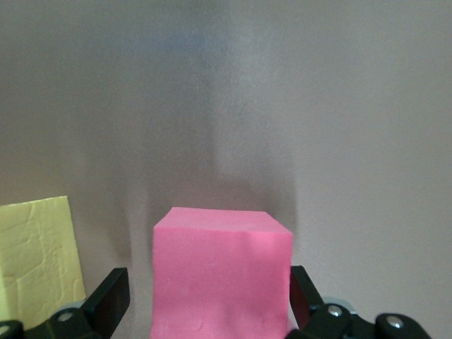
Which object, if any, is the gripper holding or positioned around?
A pink block
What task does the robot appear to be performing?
Picking up or placing blocks
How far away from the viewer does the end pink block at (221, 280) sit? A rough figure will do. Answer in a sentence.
It's about 5 inches away.
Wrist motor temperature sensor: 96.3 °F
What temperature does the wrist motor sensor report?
The wrist motor sensor reports a temperature of 96.3 °F.
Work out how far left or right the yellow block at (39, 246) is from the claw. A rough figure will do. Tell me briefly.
Approximately 3 inches to the left.
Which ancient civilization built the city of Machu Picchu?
The Inca civilization
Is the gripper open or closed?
The gripper is open, with its fingers spread apart.
